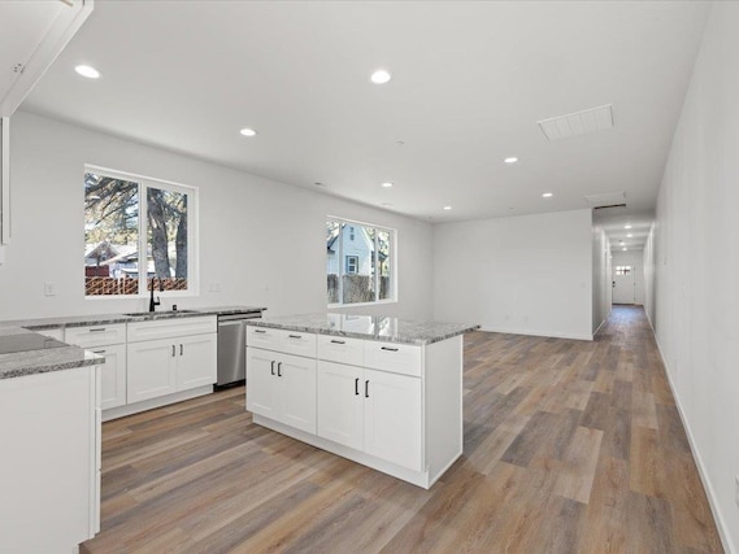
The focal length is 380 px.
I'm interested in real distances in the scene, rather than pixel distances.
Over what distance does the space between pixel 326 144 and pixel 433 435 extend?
304 centimetres

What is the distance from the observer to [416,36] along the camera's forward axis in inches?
89.8

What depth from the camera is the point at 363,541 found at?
1.83m

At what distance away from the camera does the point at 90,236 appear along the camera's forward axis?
12.1 ft

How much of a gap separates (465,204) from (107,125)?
18.7 feet

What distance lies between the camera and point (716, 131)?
83.2 inches

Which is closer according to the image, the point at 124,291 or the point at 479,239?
the point at 124,291

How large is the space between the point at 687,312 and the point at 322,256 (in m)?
4.55

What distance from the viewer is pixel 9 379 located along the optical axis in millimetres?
1364

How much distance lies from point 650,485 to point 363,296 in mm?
5566

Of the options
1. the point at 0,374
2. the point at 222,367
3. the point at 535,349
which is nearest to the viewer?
the point at 0,374

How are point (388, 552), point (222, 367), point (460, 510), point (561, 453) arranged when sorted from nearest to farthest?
1. point (388, 552)
2. point (460, 510)
3. point (561, 453)
4. point (222, 367)

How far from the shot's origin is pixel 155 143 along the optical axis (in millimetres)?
3943

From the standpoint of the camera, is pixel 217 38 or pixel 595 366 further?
pixel 595 366

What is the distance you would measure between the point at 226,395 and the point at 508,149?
4098 mm

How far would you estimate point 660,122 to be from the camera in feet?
11.9

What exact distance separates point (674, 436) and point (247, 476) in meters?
3.29

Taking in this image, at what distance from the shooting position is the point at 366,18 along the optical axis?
211 centimetres

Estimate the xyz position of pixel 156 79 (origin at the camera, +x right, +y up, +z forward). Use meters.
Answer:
(-1.55, 1.43, 2.69)

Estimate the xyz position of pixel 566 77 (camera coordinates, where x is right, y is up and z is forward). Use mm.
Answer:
(1396, 1420, 2776)

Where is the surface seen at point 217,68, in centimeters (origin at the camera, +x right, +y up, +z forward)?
(-105, 143, 256)

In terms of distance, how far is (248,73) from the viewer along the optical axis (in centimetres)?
264

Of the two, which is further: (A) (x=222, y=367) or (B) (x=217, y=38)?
(A) (x=222, y=367)
